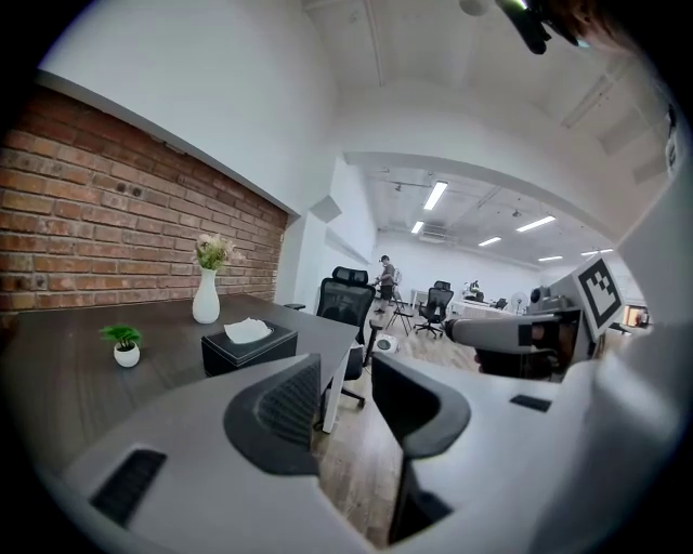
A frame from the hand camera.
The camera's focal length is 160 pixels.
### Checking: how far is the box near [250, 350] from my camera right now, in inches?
11.1

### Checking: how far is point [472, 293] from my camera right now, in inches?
175.8

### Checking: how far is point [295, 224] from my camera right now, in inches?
52.0

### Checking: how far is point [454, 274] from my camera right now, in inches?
183.0

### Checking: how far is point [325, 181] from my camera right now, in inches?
49.4

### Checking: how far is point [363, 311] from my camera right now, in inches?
56.1

